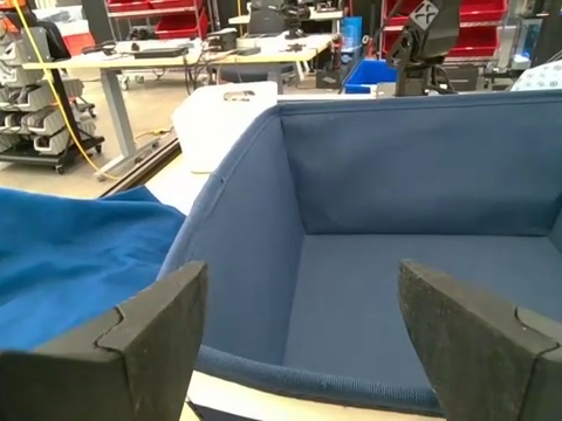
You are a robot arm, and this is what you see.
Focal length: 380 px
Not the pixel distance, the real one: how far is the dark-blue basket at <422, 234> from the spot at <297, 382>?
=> 276 mm
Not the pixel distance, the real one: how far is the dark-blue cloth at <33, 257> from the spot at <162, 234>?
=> 95 mm
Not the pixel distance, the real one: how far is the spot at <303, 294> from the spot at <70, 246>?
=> 189 mm
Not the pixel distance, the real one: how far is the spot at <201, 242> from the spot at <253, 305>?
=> 64 mm
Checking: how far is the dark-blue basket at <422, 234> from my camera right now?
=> 369 mm
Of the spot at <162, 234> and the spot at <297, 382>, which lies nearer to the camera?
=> the spot at <297, 382>
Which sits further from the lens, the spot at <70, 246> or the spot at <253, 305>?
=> the spot at <70, 246>
